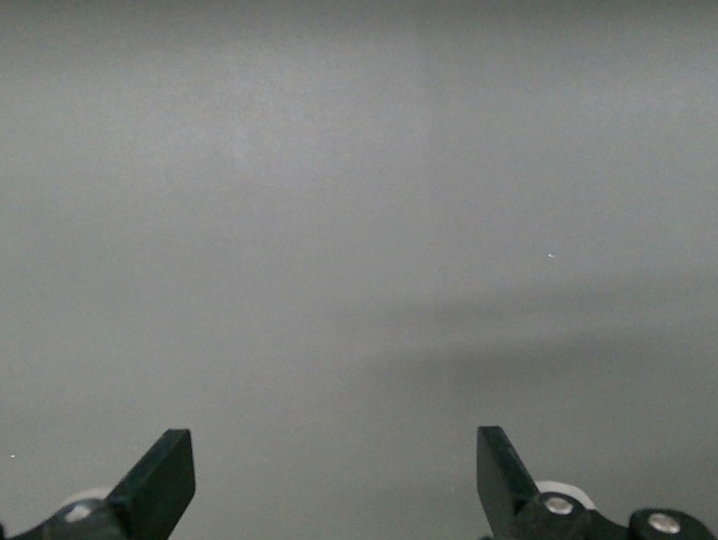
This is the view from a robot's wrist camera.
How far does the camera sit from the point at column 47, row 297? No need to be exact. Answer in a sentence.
The image puts the point at column 47, row 297 at a depth of 60 centimeters.

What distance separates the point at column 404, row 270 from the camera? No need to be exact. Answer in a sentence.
The camera's distance to the point at column 404, row 270 comes out to 58 centimeters.

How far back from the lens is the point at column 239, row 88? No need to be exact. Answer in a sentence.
The camera sees the point at column 239, row 88 at a depth of 55 centimeters.

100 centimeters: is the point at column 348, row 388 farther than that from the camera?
nope

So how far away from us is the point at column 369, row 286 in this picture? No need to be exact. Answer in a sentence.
The estimated depth of the point at column 369, row 286 from the camera is 59 centimeters.

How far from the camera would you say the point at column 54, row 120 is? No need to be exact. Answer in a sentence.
The depth at the point at column 54, row 120 is 56 centimeters.

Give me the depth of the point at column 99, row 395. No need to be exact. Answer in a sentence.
From where the picture was taken, the point at column 99, row 395 is about 62 centimeters away.

